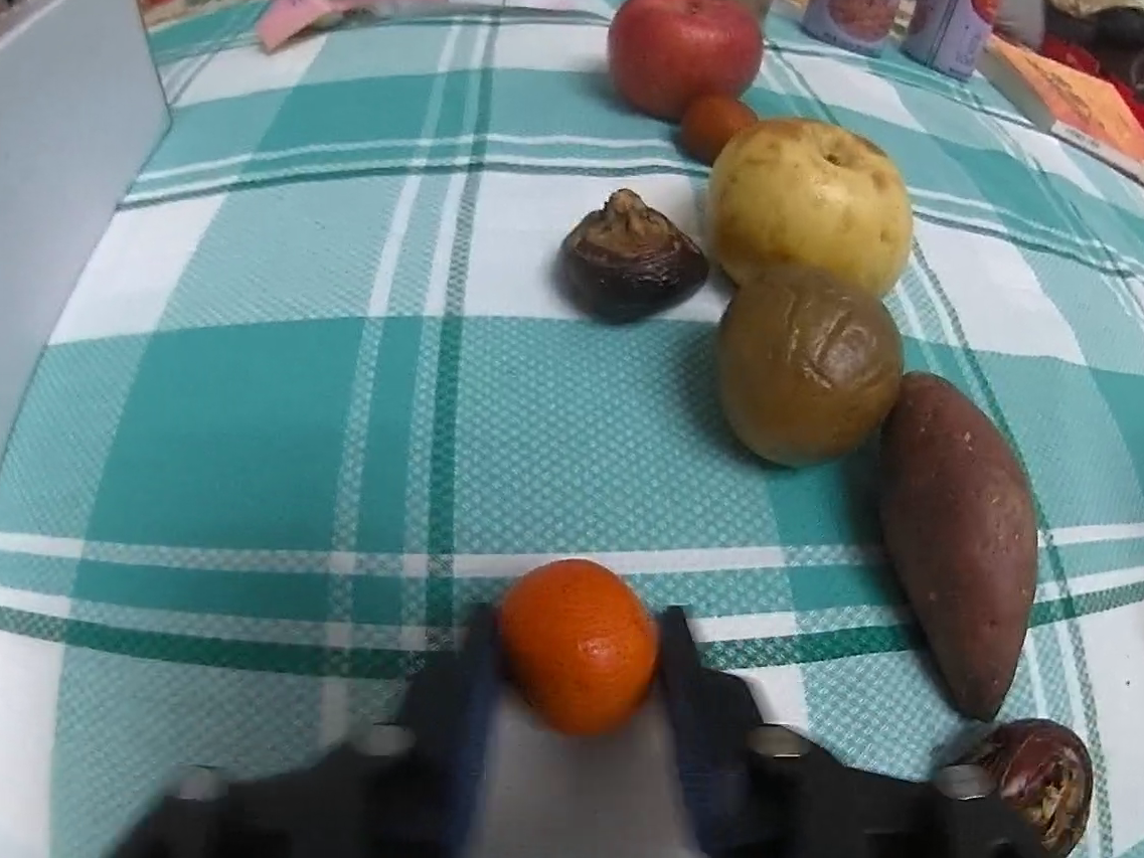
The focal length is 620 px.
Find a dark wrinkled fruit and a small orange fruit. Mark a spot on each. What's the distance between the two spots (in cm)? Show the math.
Dark wrinkled fruit: at (630, 263), depth ≈ 15.8 cm
Small orange fruit: at (580, 635), depth ≈ 10.1 cm
Offset across the image ≈ 8.3 cm
Depth offset = 15.8 - 10.1 = 5.7 cm
Straight-line distance = √(offset across the image² + depth offset²) = √(8.3² + 5.7²) = 10.1 cm
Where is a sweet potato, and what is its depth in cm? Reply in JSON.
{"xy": [954, 490], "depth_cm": 11.7}
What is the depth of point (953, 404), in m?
0.13
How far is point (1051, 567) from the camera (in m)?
0.14
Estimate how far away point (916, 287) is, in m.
0.20
